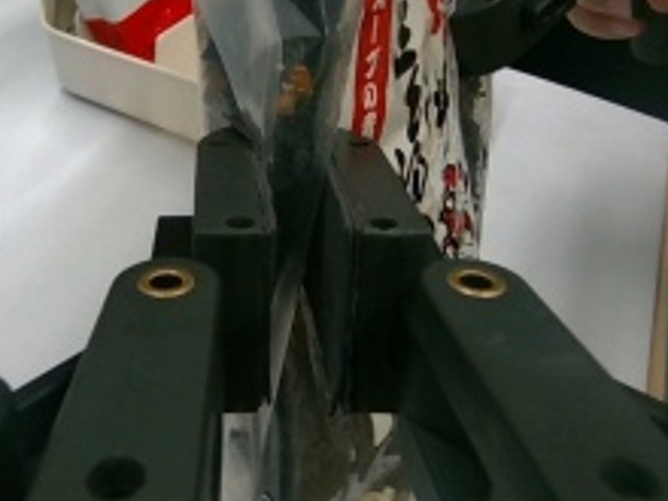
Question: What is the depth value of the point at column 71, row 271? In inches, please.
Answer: It's roughly 12.1 in from the lens.

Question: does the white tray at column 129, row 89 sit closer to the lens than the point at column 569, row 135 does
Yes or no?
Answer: yes

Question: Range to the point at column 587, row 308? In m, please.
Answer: Somewhere near 0.359 m.

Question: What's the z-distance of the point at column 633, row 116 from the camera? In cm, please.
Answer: 50.0 cm, roughly.

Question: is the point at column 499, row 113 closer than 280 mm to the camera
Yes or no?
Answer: no

